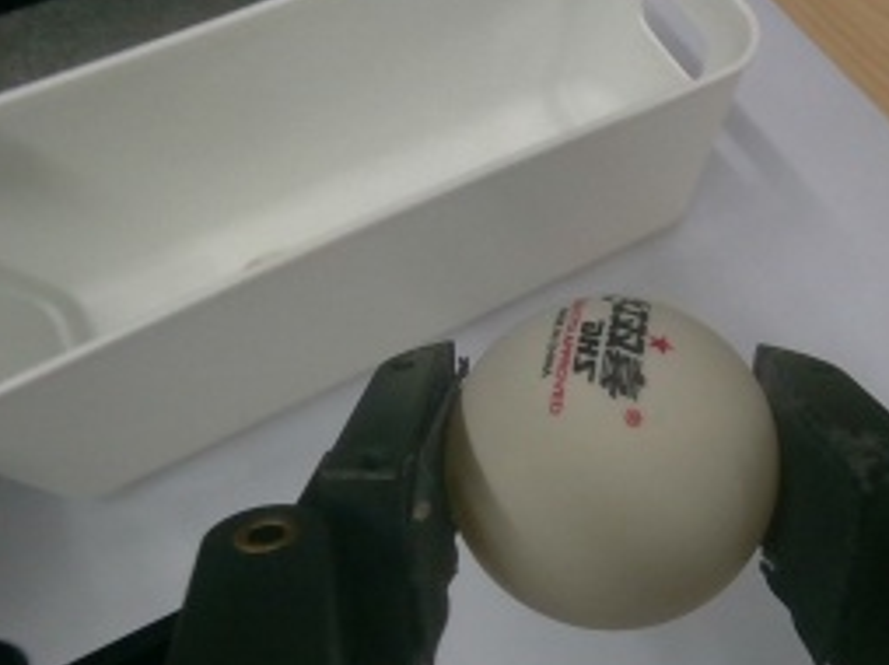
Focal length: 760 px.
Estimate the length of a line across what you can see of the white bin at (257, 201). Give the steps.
True size ≈ 12.2 cm
Edge pixels: (220, 23), (346, 375)
Size in the image = sqrt((346 - 220)^2 + (375 - 23)^2) = 374 px
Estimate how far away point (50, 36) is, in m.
1.272
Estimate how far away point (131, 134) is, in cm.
25.6
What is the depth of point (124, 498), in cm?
27.4
